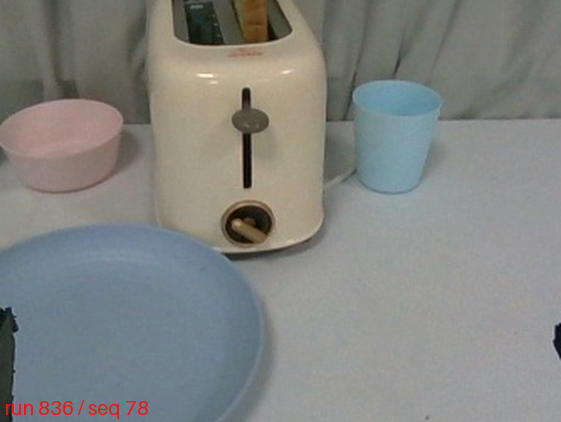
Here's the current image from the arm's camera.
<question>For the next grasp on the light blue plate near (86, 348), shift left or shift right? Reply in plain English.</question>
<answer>To grasp the light blue plate near (86, 348), the jaws have to slide left.</answer>
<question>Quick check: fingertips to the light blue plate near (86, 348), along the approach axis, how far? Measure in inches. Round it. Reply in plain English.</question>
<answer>The remaining forward travel before the fingers are even with the light blue plate near (86, 348) is 10 inches.</answer>
